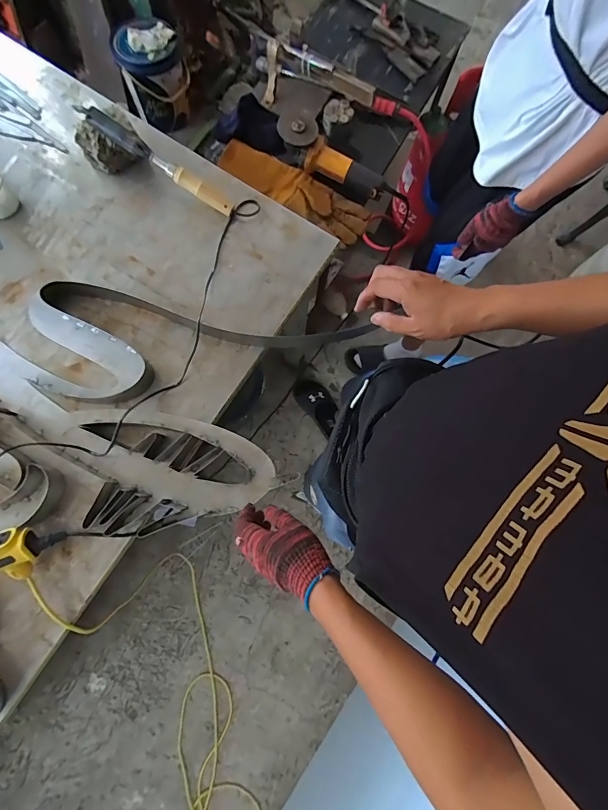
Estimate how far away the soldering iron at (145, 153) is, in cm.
76.7
